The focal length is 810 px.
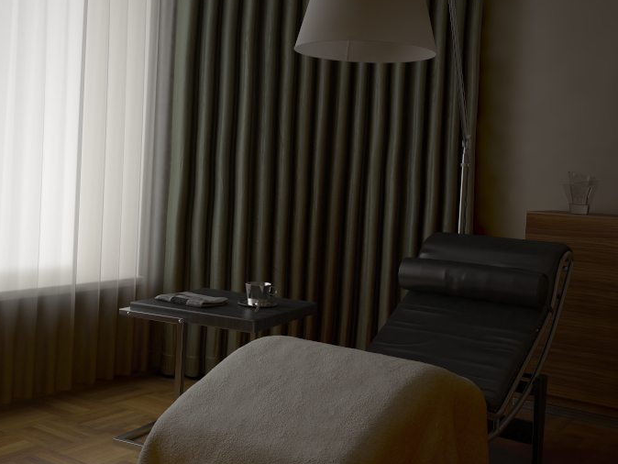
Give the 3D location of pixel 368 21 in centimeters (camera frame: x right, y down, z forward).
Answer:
(17, -61, 234)

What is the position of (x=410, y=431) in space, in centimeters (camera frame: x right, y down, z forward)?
(25, 50, 206)

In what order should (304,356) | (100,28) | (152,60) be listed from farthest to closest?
(152,60) > (100,28) > (304,356)

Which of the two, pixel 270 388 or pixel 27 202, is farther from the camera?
pixel 27 202

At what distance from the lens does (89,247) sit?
3.54 metres

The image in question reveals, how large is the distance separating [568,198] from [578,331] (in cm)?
60

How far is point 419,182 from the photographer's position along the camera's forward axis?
4037mm

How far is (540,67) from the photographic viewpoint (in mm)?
4091

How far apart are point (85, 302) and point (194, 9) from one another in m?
1.44

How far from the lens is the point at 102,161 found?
3509 millimetres

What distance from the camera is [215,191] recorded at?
12.6ft

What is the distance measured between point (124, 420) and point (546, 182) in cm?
234

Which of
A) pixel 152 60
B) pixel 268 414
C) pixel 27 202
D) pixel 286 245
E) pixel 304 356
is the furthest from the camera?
pixel 286 245

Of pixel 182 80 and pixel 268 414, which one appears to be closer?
pixel 268 414

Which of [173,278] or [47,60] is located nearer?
[47,60]

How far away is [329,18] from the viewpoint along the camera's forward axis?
238 centimetres

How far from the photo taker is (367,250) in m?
4.08

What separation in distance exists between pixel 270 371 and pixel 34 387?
1554mm

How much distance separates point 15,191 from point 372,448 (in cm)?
192

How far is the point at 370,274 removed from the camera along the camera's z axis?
4.08m

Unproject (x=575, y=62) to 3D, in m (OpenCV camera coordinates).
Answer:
(1.31, -0.84, 4.00)

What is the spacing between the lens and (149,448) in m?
2.12

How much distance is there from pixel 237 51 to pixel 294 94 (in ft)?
1.14
